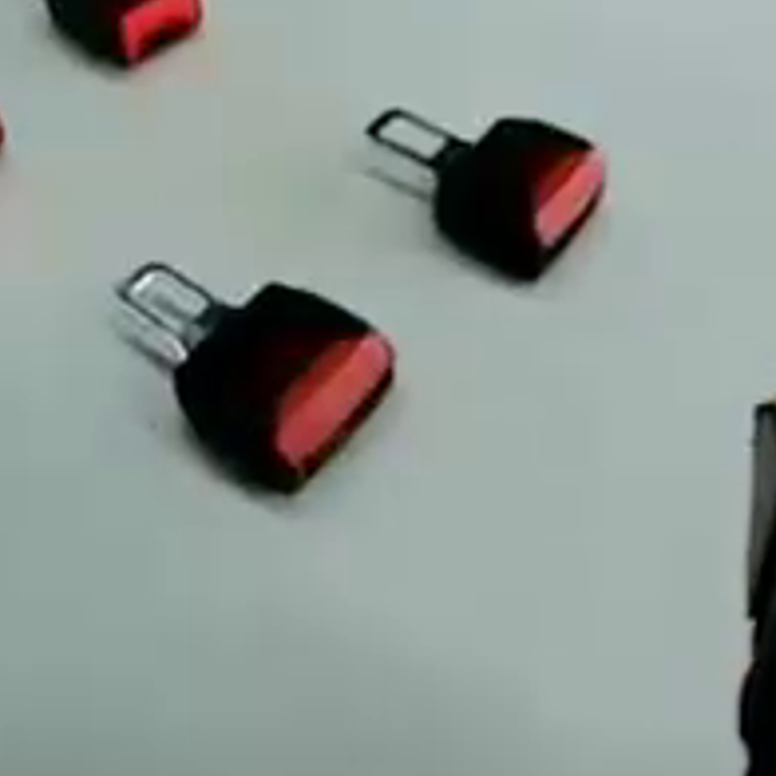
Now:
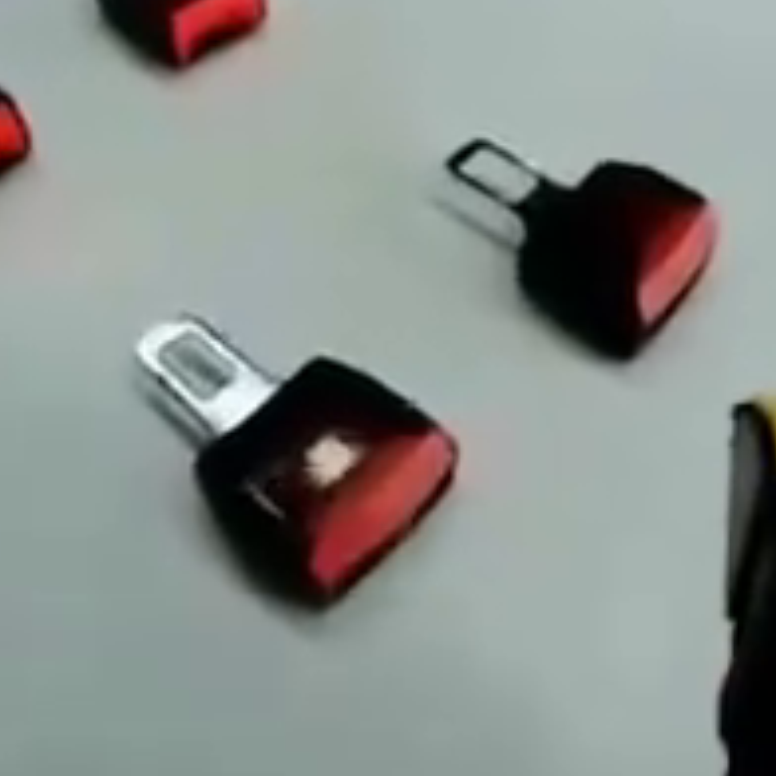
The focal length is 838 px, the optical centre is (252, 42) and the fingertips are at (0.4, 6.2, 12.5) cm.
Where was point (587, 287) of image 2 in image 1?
[492, 222]
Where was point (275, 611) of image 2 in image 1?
[248, 496]
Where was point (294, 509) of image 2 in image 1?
[260, 408]
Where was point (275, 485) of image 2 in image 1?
[241, 390]
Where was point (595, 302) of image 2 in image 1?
[500, 234]
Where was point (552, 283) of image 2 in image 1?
[462, 221]
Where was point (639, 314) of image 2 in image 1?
[538, 241]
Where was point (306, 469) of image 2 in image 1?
[267, 374]
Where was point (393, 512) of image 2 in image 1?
[346, 404]
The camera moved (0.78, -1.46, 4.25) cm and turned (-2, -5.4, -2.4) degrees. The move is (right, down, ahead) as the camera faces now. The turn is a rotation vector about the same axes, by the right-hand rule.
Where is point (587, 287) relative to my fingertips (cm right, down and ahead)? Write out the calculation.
Same point in image 1: (492, 222)
Lens distortion: too large to triangulate
Depth by eye ≈ 20.7 cm
Right of the camera ≈ 9.1 cm
Down from the camera ≈ 6.6 cm
From the fingertips = (right, down, depth) - fingertips = (9.1, 6.6, 20.7) - (0.4, 6.2, 12.5) = (8.7, 0.4, 8.2) cm
Between the fingers? no
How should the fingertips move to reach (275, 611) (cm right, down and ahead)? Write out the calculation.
Same point in image 1: (248, 496)
Lens distortion: too large to triangulate
Depth by eye ≈ 16.1 cm
Right of the camera ≈ 0.5 cm
Down from the camera ≈ 13.2 cm
From the fingertips = (right, down, depth) - fingertips = (0.5, 13.2, 16.1) - (0.4, 6.2, 12.5) = (0.1, 7.0, 3.6) cm
Between the fingers? no
